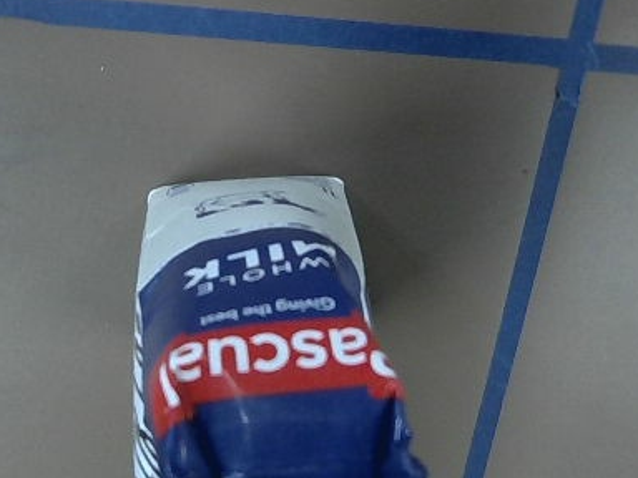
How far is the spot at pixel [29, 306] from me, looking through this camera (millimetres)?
296 millimetres
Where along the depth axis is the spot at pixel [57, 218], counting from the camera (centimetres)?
28.6 centimetres
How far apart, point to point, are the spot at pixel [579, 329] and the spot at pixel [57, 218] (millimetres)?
220 millimetres
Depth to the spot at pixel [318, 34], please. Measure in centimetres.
27.9 centimetres
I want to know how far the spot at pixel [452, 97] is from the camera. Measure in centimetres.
29.5 centimetres
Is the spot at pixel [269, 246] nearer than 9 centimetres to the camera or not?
nope
